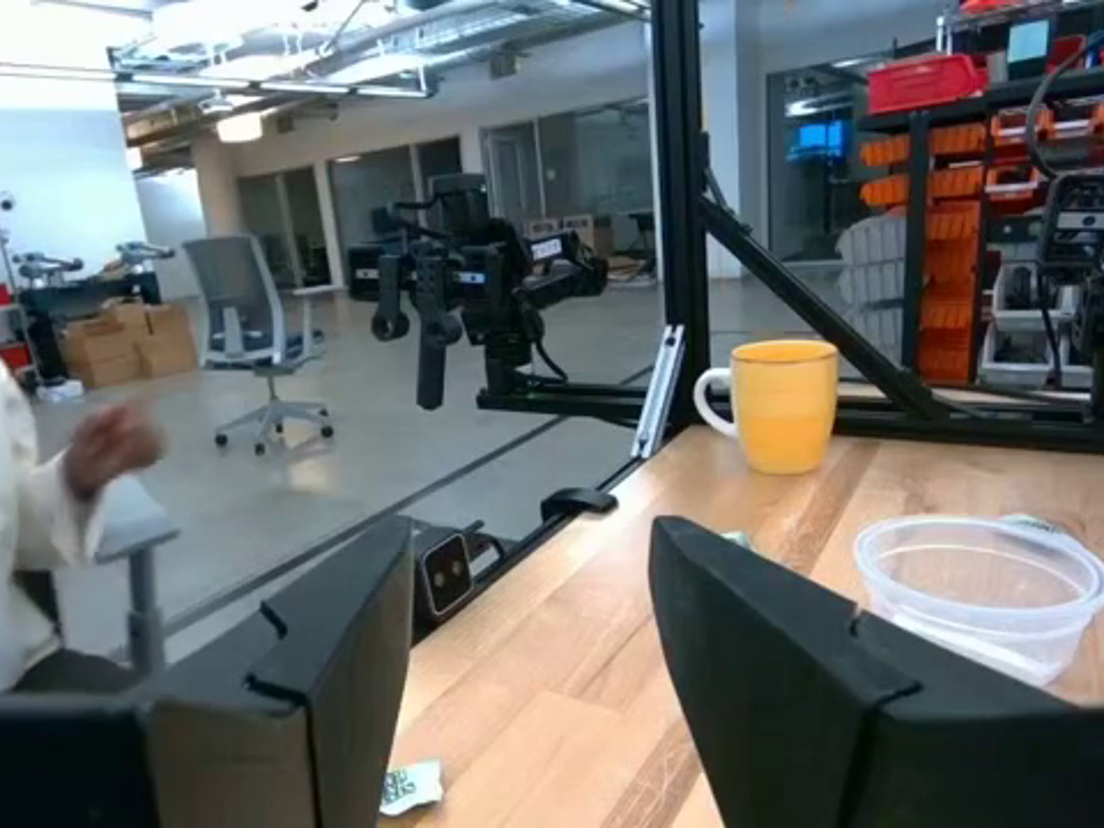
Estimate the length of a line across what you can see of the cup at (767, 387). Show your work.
Physical size ≈ 11.5 cm
Edge pixels: (767, 341), (767, 472)
Size in pixels = 472 - 341 = 131 px
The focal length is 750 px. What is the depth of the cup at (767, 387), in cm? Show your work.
Distance = focal length × physical size / size in pixels = 750 × 11.5 / 131 = 65.8 cm
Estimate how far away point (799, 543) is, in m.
0.51
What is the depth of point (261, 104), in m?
5.25
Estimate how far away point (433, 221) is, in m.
0.82
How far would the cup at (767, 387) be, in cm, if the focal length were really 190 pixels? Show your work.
Distance = focal length × physical size / size in pixels = 190 × 11.5 / 131 = 16.7 cm
